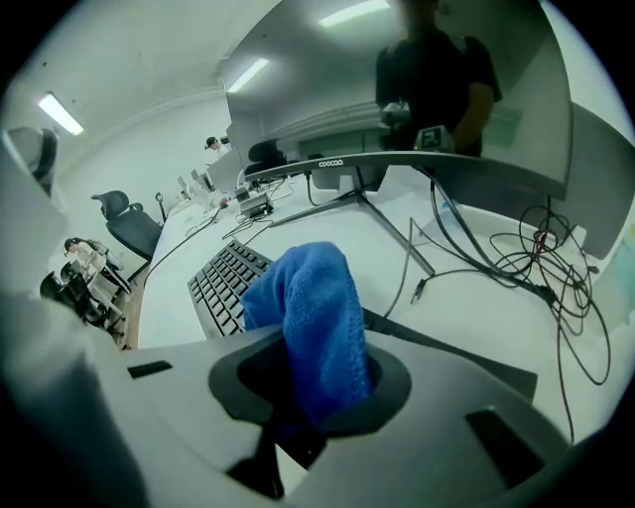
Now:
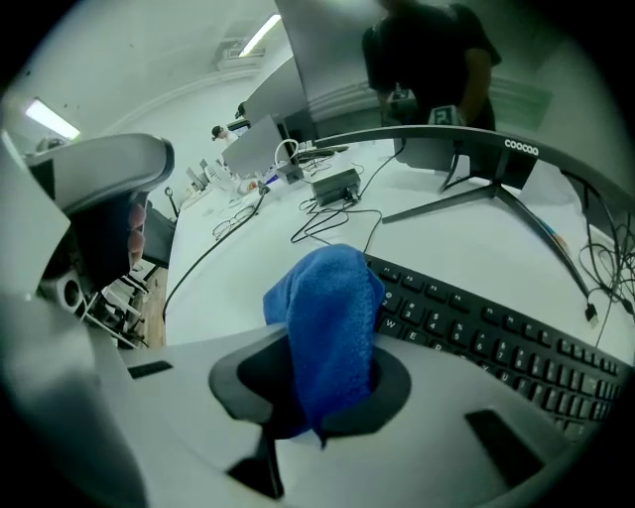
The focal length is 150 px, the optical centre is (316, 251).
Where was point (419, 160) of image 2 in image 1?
[323, 183]
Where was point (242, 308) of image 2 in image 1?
[185, 271]
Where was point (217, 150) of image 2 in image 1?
[208, 161]
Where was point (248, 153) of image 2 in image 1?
[224, 173]
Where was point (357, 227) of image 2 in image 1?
[252, 231]
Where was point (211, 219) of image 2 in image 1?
[187, 226]
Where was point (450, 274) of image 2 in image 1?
[277, 252]
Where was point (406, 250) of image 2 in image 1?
[266, 241]
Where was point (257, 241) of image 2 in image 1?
[207, 239]
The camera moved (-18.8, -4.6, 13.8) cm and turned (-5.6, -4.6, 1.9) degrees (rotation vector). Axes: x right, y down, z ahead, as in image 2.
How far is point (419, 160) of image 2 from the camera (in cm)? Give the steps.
In image 1: (323, 183)
Lens distortion: too large to triangulate
Depth by eye ≈ 26.3 cm
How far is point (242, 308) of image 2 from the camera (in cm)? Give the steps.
In image 1: (185, 271)
Lens distortion: too large to triangulate
Depth by eye ≈ 18.0 cm
